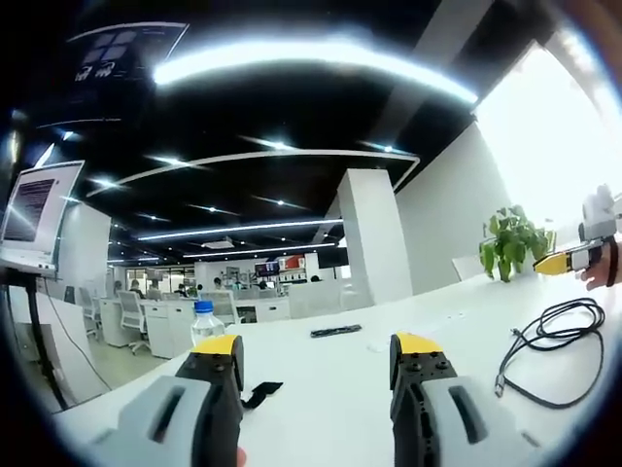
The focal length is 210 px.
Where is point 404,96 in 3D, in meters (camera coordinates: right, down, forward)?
(1.048, -1.697, 1.891)

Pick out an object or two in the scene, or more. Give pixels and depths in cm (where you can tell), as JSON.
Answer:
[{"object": "black Velcro strap", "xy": [259, 392], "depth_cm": 22.6}, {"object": "water bottle", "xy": [204, 324]}, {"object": "potted plant", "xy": [511, 255]}, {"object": "loose black data cable", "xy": [552, 342]}, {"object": "white desk", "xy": [330, 389], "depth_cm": 22.8}]

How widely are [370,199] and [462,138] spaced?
1755 millimetres

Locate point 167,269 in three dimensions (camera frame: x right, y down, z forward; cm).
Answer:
(-414.9, 87.4, 449.4)

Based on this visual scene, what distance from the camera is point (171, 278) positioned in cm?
429.9

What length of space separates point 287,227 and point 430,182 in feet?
11.272

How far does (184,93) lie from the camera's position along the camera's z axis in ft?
4.865

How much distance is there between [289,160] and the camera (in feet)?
9.964

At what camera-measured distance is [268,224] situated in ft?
15.804

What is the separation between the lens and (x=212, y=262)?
4.916 metres

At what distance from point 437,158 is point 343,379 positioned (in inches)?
138.17

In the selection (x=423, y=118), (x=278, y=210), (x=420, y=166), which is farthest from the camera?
(x=278, y=210)

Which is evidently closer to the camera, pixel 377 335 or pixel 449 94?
pixel 377 335

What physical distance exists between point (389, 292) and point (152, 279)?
514.6 cm

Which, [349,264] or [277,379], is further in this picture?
[349,264]

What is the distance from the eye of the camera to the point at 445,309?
0.538 meters

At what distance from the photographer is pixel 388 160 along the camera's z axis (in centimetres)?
319.5

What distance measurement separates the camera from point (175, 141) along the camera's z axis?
2103 millimetres
